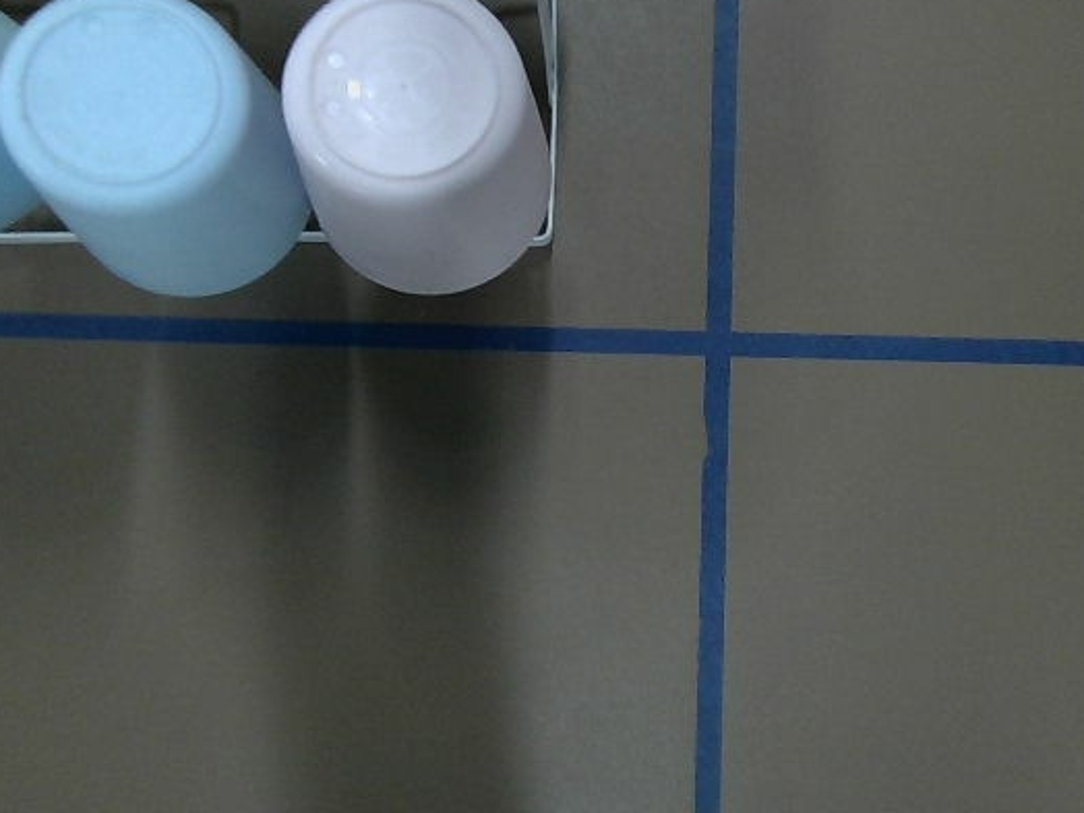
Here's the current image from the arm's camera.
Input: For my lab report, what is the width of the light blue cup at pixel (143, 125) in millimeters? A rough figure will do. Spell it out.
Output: sixty-one millimetres
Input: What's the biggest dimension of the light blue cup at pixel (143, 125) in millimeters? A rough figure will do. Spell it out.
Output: ninety-four millimetres
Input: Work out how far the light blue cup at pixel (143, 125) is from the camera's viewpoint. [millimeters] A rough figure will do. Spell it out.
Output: two hundred twenty-five millimetres
